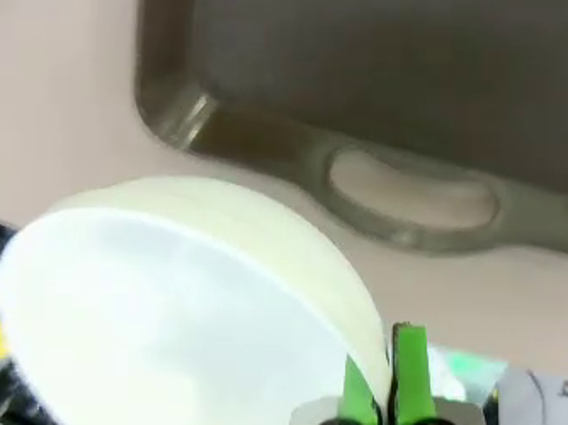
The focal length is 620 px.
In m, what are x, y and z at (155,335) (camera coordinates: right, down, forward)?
(-0.037, 0.035, 0.172)

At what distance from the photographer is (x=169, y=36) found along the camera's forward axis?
28.6 cm

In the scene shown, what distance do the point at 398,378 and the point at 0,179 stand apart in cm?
34.9

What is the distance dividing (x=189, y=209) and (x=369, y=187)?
199 millimetres

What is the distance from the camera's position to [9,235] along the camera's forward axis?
0.622 metres

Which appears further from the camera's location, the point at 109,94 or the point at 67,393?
the point at 109,94

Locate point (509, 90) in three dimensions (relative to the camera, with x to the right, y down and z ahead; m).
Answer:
(0.104, -0.057, 0.269)

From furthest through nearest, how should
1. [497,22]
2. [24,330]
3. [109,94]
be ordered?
[109,94] → [497,22] → [24,330]

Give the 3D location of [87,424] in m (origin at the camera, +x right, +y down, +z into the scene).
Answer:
(-0.059, 0.061, 0.168)

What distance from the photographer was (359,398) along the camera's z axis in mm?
114

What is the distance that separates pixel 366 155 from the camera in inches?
12.16

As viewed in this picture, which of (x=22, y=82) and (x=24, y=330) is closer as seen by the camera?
(x=24, y=330)

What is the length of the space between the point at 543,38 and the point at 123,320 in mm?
210

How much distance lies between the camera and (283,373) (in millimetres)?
170

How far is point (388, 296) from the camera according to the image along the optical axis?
0.365 meters

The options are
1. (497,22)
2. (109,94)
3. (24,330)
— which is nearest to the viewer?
(24,330)

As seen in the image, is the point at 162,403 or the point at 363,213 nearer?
the point at 162,403

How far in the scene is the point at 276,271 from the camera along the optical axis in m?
0.113

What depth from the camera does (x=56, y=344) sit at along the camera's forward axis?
0.533ft

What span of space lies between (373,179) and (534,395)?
5.286 feet

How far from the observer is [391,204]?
307mm

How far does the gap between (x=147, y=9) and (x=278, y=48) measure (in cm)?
6.5

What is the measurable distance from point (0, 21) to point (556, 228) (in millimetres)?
324
